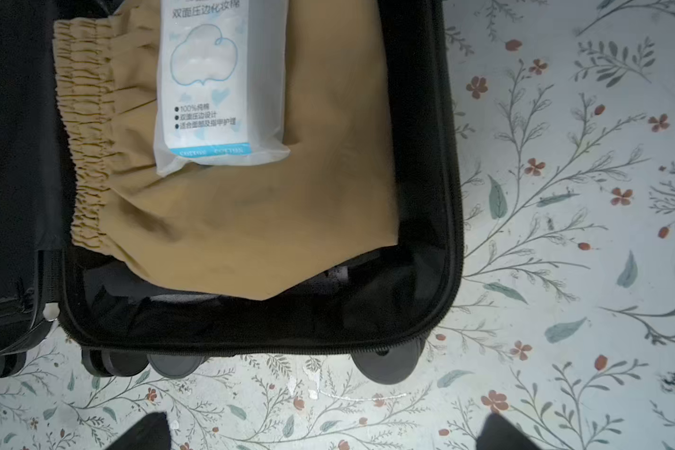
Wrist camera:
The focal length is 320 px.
Q: From the camera's perspective, if the gripper moves sideways to knock the white packet seen at (220,71) aside, is the gripper side farthest from the white packet seen at (220,71) its left or right?
A: Right.
Q: Which gripper side, right or left, should face the white packet seen at (220,71) for a sideways push, as the camera sees it?
A: Left.
